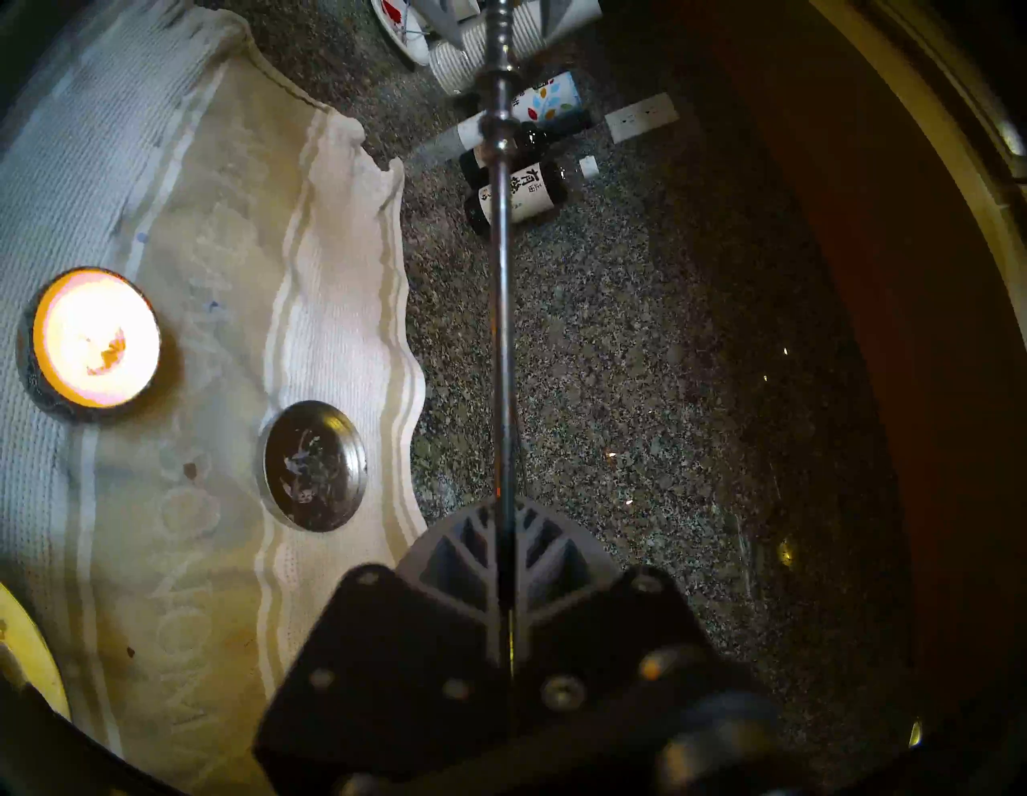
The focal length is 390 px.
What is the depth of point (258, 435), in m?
0.213
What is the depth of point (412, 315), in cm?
39.6
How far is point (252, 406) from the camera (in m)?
0.214
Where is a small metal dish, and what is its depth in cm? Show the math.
Location: (315, 460)
Endpoints: (312, 400), (314, 531)
Size in the image = √((314 − 312)² + (531 − 400)²) = 131 px
True size ≈ 8.3 cm
Distance = focal length × true size / size in the image = 390 × 8.3 / 131 = 24.7 cm
